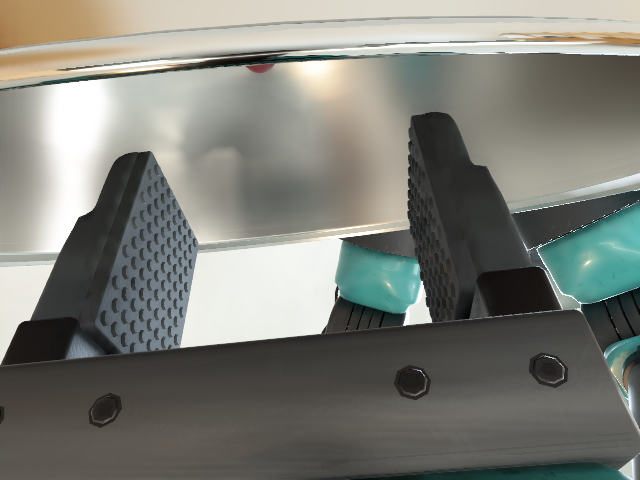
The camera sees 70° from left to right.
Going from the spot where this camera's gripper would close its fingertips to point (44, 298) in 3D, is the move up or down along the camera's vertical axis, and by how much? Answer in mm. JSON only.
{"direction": "down", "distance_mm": 26}

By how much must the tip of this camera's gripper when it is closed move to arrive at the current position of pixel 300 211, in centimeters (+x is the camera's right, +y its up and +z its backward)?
(-0.2, 0.0, -10.5)

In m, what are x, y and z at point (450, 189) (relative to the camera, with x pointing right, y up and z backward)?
(0.027, 0.010, -0.094)

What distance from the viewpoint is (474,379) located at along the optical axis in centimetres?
6.1

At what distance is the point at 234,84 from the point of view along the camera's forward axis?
214 mm

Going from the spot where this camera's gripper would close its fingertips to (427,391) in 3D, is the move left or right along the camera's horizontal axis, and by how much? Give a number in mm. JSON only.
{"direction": "right", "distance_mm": 22}

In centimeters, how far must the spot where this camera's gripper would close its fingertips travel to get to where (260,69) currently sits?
5.2

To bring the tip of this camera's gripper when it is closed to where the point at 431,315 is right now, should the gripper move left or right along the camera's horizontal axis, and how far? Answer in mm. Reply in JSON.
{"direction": "right", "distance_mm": 36}

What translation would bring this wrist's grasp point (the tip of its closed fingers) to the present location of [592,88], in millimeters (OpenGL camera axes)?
(90, 30, -8)

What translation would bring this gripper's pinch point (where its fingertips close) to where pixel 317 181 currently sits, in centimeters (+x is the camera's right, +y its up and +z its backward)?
(0.7, 1.5, -10.2)

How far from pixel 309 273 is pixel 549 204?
204.6 centimetres

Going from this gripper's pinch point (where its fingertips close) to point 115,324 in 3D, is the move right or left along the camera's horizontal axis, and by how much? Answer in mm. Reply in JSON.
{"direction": "left", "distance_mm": 32}

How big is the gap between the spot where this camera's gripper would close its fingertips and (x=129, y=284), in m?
0.052

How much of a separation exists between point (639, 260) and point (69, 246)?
2.219 feet

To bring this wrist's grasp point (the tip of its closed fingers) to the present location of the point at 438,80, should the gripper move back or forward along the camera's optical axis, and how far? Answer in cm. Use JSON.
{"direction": "forward", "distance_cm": 6.3}

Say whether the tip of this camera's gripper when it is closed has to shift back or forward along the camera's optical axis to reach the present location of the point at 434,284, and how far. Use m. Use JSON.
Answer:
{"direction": "back", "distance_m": 0.027}

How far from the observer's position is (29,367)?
0.235 feet

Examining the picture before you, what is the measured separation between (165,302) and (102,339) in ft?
0.088

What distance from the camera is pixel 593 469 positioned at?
5.4 centimetres

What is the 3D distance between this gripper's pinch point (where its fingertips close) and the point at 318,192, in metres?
0.104
